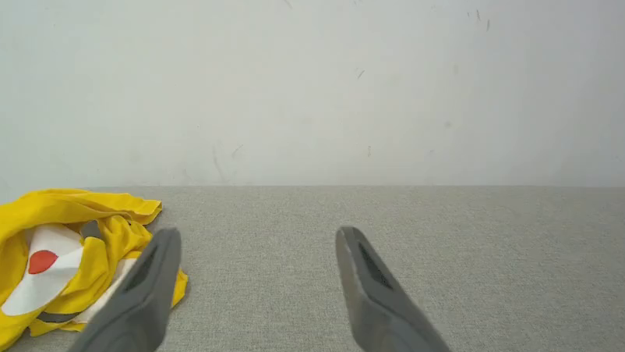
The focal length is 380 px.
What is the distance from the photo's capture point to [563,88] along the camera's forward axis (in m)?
0.638

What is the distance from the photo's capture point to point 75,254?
264 millimetres

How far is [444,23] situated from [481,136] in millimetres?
200

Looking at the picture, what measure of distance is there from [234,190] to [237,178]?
7.35 inches

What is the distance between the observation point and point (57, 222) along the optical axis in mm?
281

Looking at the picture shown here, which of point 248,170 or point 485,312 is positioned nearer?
point 485,312

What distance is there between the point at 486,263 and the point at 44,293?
36.6 cm

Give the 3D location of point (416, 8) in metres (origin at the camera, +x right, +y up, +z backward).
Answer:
(0.147, 0.238, -0.569)

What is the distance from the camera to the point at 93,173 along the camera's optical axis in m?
0.653

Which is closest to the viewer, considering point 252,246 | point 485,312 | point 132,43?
point 485,312

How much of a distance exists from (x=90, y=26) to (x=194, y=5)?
16.3cm

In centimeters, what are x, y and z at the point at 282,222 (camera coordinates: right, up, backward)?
(-3.4, -5.1, -41.7)

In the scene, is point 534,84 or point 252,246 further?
point 534,84

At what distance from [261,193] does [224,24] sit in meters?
0.265

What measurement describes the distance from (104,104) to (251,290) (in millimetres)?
457

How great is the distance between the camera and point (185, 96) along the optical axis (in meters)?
0.603

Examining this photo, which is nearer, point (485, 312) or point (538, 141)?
point (485, 312)

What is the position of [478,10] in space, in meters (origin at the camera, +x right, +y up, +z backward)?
(0.235, 0.236, -0.576)

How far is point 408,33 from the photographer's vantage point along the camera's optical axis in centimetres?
58.3

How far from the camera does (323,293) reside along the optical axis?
31.7 centimetres

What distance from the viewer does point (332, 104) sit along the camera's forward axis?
62.6cm

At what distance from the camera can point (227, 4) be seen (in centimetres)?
54.7

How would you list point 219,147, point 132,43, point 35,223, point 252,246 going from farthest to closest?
point 219,147
point 132,43
point 252,246
point 35,223
